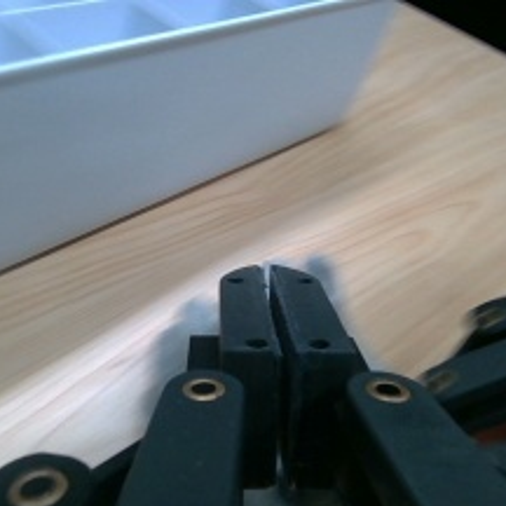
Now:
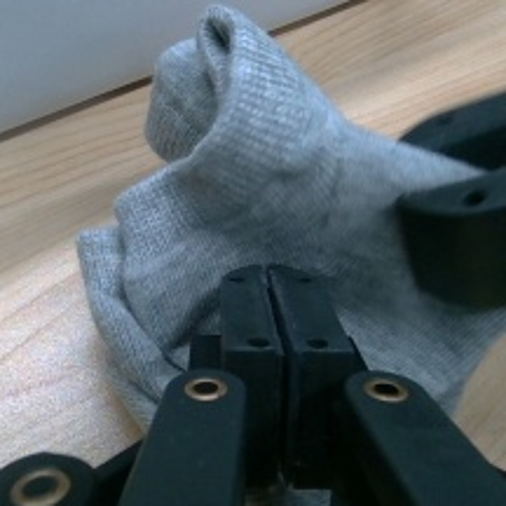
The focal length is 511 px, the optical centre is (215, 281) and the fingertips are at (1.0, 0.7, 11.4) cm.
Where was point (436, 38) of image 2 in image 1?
[377, 168]
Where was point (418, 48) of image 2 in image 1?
[361, 176]
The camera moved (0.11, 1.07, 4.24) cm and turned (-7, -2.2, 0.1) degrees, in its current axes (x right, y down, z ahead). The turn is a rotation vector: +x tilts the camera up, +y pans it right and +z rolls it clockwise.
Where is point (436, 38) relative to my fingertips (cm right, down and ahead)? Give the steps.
Same point in image 1: (377, 168)
Lens distortion: small
Corrected for the turn = (377, 168) rotated by (7, 2.2, -0.1) degrees = (405, 98)
Disparity in y = 98 - 38 = 60 px
Pixels from centre = 98 - 281 = -183 px
Depth = (focal length × move down - pixels from centre × move ahead) / disparity = (511 × 1.07 - (-183) × 4.24) / 60 = (546.77 - (-775.92)) / 60 = 1322.69 / 60 = 22.0 cm
Right of the camera ≈ 9.6 cm
Down from the camera ≈ -10.6 cm
Offset = (right, down, depth) - fingertips = (9.6, -10.6, 22.0) - (1.0, 0.7, 11.4) = (8.6, -11.3, 10.6) cm
Would the fingertips close on that exact spot? no
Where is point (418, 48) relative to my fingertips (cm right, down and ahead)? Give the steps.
Same point in image 1: (361, 176)
Lens distortion: small
Corrected for the turn = (361, 176) rotated by (7, 2.2, -0.1) degrees = (388, 107)
Disparity in y = 107 - 48 = 59 px
Pixels from centre = 107 - 281 = -174 px
Depth = (focal length × move down - pixels from centre × move ahead) / disparity = (511 × 1.07 - (-174) × 4.24) / 59 = (546.77 - (-737.76)) / 59 = 1284.53 / 59 = 21.8 cm
Right of the camera = (x - centre x) × depth / focal length = (418 - 215) × 21.8 / 511 = 8.7 cm
Down from the camera = (y - centre y) × depth / focal length = (48 - 281) × 21.8 / 511 = -9.9 cm
Offset = (right, down, depth) - fingertips = (8.7, -9.9, 21.8) - (1.0, 0.7, 11.4) = (7.7, -10.6, 10.4) cm
Would the fingertips close on that exact spot? no
